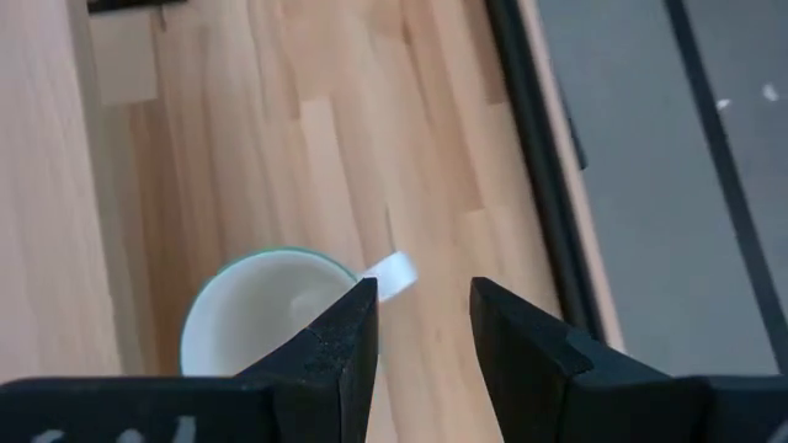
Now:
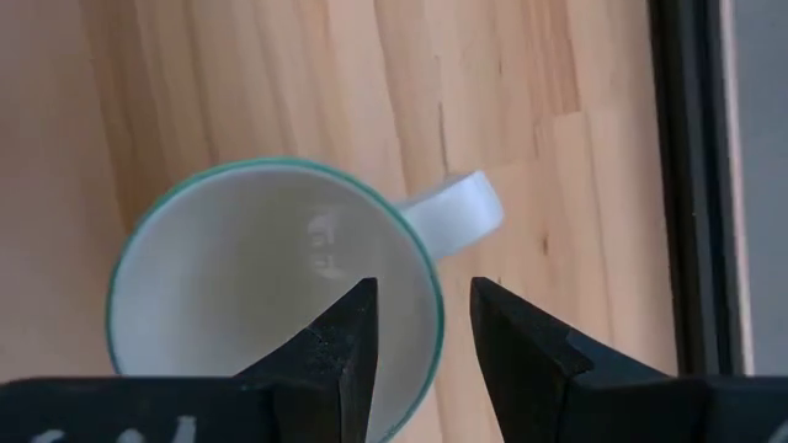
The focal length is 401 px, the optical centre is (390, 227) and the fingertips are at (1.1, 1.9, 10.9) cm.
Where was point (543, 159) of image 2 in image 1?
[460, 245]
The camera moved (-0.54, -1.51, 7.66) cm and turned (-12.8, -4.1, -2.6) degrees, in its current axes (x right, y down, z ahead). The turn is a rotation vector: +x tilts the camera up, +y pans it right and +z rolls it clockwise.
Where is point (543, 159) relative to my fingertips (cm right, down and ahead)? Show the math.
Same point in image 1: (460, 245)
Lens distortion: small
With the camera's turn undone = (460, 245) rotated by (12.8, 4.1, 2.6) degrees = (492, 158)
Disparity in x = 492 − 543 = -51 px
Pixels from centre = 492 − 390 = 102 px
Depth = (focal length × move right − pixels from centre × move ahead) ÷ disparity = (401 × (-0.54) − 102 × 7.66) ÷ (-51) = (-216.54 − 781.32) ÷ (-51) = -997.86 ÷ (-51) = 19.6 cm
Right of the camera = (x − centre x) × depth ÷ focal length = (543 − 390) × 19.6 ÷ 401 = 7.5 cm
Down from the camera = (y − centre y) × depth ÷ focal length = (159 − 227) × 19.6 ÷ 401 = -3.3 cm
From the fingertips = (right, down, depth) − fingertips = (7.5, -3.3, 19.6) − (1.1, 1.9, 10.9) = (6.4, -5.2, 8.7) cm
If I closed now, would that point be between the fingertips? no
